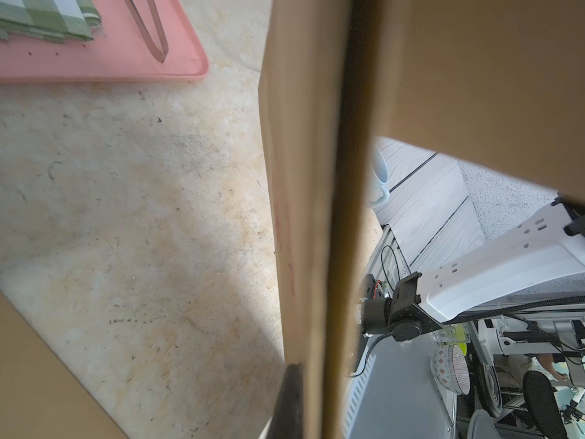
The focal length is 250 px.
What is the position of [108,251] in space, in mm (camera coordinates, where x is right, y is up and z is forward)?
(-168, -28, 226)

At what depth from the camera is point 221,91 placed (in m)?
0.38

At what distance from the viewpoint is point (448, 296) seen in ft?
1.10

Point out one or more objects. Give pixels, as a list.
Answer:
- paper (301, 190)

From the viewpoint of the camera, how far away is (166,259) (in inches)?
10.18

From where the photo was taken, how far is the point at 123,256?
0.23m

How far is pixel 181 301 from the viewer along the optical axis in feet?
0.85

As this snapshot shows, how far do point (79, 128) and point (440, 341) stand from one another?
2.988 ft

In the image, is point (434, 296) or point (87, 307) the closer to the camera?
point (87, 307)

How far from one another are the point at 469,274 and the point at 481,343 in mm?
1065

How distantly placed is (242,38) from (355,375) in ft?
1.94

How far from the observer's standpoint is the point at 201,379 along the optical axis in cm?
24.9

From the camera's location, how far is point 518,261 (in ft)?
0.89

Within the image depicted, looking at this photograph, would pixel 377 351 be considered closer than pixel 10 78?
No

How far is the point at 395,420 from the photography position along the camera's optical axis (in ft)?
1.55

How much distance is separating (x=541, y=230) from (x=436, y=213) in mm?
413

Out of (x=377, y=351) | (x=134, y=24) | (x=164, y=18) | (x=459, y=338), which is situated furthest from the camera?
(x=459, y=338)

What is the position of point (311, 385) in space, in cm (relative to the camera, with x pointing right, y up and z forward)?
(0.5, -4.4, 6.8)
